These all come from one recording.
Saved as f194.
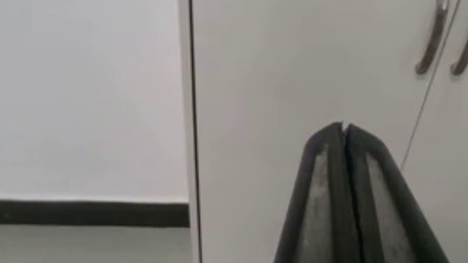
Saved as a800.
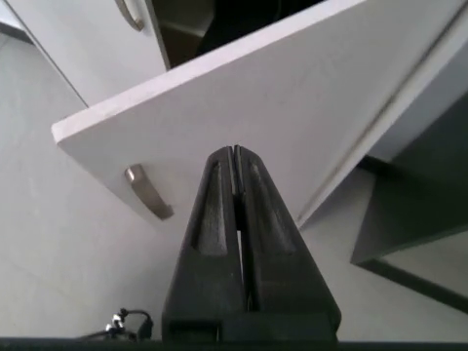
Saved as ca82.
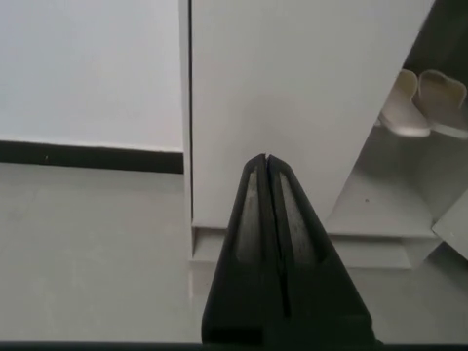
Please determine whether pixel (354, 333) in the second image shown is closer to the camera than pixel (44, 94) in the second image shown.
Yes

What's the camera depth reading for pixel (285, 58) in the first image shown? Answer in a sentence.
That's 23.6 inches.

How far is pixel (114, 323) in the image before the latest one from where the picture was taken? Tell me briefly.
Around 36.6 inches.

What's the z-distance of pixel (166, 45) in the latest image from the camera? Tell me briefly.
Roughly 27.5 inches from the viewpoint.

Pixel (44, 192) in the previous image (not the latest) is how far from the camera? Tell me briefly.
44.8 inches or so.

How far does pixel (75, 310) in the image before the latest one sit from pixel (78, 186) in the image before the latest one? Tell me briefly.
Somewhere around 16.8 inches.

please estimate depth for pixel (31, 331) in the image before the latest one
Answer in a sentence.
Its depth is about 37.9 inches.

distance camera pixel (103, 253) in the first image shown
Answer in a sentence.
It's roughly 49.0 inches from the lens.

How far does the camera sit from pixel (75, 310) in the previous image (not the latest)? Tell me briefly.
Somewhere near 38.6 inches.

